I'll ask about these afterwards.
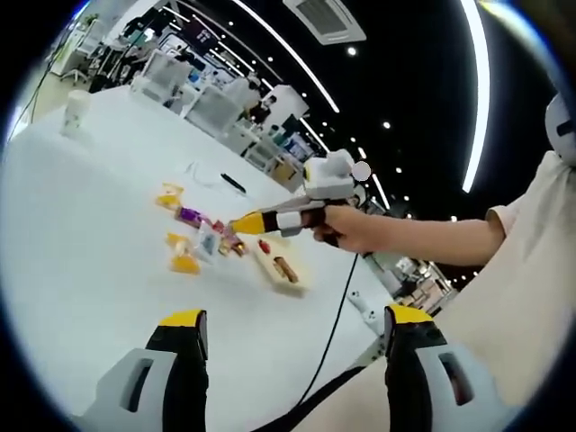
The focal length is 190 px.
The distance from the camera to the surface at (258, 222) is 263 mm.
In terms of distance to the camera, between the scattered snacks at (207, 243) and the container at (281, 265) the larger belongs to the container.
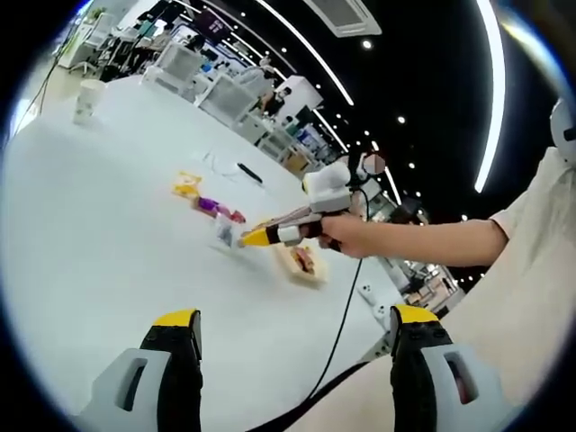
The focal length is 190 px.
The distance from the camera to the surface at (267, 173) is 913 mm.
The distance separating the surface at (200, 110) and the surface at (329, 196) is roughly 926 mm.
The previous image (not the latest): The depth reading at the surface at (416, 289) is 4627 mm.
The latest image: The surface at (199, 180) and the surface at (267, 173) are 560 mm apart.
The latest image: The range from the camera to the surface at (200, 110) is 805 mm.
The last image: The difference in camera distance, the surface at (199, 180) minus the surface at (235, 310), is 121 mm.
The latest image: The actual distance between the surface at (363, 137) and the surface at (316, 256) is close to 5421 mm.
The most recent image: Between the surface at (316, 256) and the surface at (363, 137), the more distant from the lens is the surface at (363, 137).
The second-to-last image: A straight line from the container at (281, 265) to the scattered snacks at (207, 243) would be 221 mm long.
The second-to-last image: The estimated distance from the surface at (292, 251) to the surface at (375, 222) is 387 mm.
